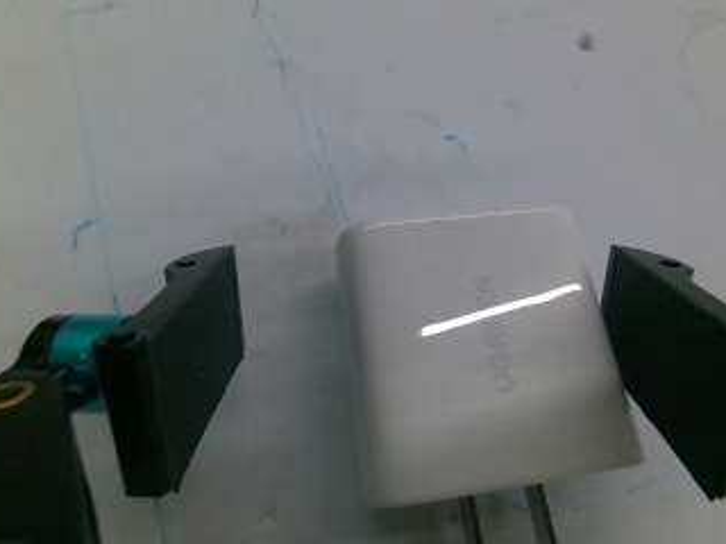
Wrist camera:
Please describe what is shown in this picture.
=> A white UGREEN charger with two metal prongs lies on a pale, marked surface between the two black jaws of a gripper.
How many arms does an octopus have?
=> An octopus has eight arms.
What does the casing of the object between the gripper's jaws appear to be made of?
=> Glossy plastic
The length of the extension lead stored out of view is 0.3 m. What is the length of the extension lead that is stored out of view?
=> 0.3 m
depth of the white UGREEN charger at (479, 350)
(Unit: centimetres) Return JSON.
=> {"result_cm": 9}
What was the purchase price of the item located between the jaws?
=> The price of the item cannot be determined from the photo.
